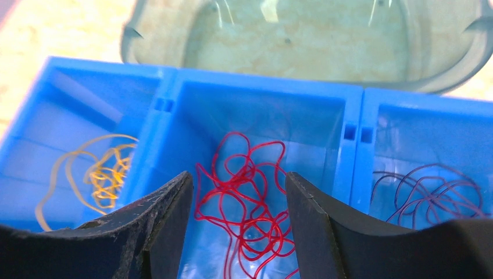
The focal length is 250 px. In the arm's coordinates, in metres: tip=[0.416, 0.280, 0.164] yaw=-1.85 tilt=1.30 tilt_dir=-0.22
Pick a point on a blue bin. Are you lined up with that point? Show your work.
Blue bin: pixel (421, 130)
Where the gripper would land, going straight down: (267, 210)
Error right in the picture ≈ 0.130 m
Error up in the picture ≈ 0.043 m
Picture right, in the arm's axes = (cos(yaw), sin(yaw)) = (cos(-1.85), sin(-1.85)) = (-0.276, -0.961)
Picture up, in the arm's axes = (-sin(yaw), cos(yaw)) = (0.961, -0.276)
Move = error right × picture right + error up × picture up = 0.130 × (-0.276, -0.961) + 0.043 × (0.961, -0.276) = (0.005, -0.137) m
Target = tip + move = (0.416, 0.280) + (0.005, -0.137) = (0.421, 0.143) m
Distance to move = √(0.005² + (-0.137)²) = 0.137 m
Lined up (within 0.02 m)? 0.137 ≥ 0.02, so no
